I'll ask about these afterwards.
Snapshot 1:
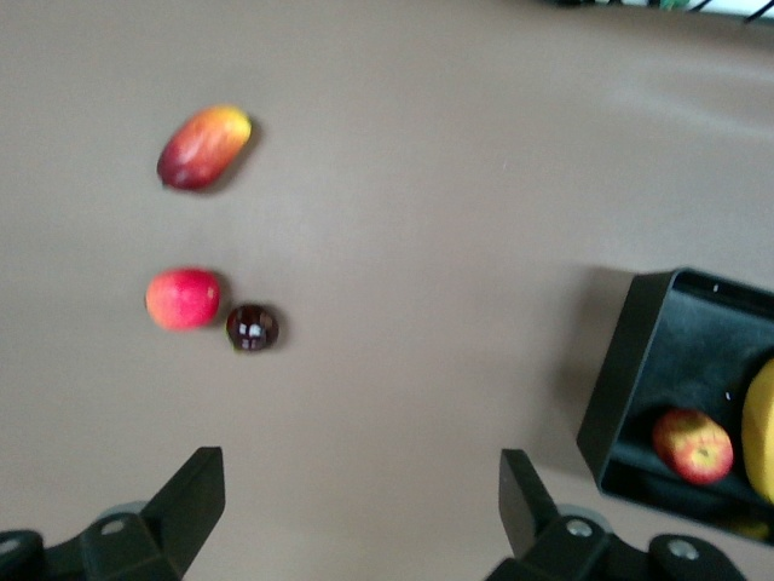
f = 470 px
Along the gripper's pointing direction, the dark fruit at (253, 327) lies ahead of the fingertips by thirty-seven centimetres.
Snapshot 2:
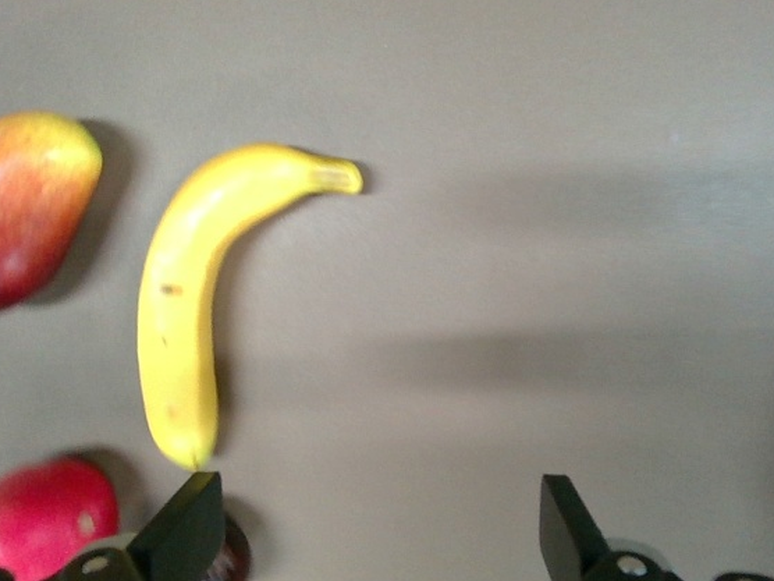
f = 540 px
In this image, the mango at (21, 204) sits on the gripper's left.
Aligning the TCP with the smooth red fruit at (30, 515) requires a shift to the left.
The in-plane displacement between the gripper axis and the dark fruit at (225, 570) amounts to nine centimetres to the left and nine centimetres down.
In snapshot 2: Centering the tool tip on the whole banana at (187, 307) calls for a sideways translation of eleven centimetres to the left.
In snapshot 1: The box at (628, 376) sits forty centimetres from the gripper's fingertips.
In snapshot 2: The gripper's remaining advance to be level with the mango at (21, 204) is ten centimetres.
